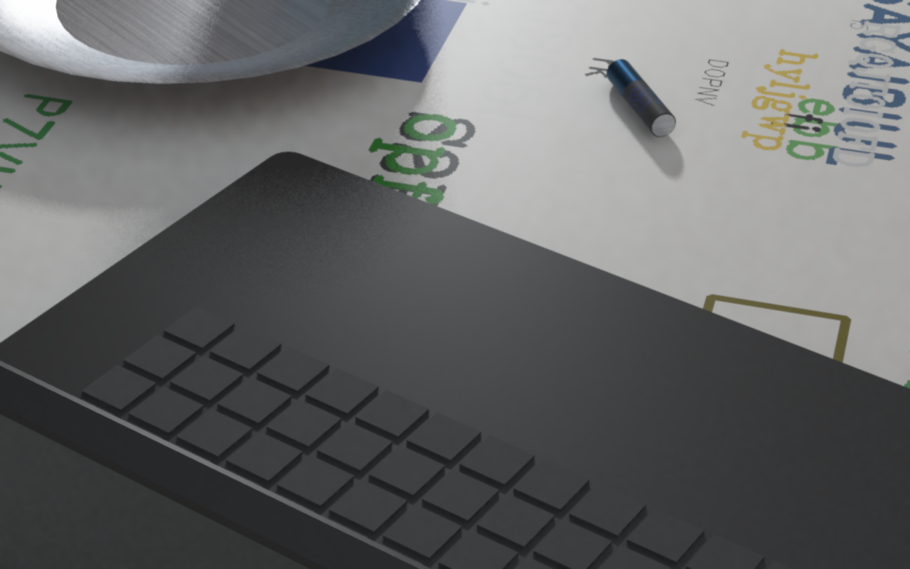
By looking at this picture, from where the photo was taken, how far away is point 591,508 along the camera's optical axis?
1.961 feet

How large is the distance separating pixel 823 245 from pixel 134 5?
12.21 inches

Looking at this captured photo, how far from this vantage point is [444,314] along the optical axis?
2.218ft

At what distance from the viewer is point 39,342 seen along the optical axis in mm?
662

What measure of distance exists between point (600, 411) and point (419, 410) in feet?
0.18

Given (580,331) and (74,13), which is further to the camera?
(74,13)

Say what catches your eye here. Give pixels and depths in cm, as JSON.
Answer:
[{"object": "battery", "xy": [640, 98], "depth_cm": 79.5}]

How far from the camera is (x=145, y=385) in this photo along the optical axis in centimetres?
64.3

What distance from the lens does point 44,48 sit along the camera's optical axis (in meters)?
0.81

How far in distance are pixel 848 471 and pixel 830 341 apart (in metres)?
0.08

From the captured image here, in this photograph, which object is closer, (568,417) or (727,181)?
(568,417)

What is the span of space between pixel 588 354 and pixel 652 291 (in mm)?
41

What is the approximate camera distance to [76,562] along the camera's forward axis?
1.357ft

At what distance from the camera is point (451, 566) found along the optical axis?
578 millimetres

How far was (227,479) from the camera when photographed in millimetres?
319

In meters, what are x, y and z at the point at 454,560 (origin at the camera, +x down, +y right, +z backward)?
(0.077, 0.000, -0.580)

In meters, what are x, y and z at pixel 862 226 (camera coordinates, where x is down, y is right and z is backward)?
(-0.021, 0.144, -0.741)

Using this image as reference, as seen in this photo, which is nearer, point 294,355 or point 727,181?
point 294,355
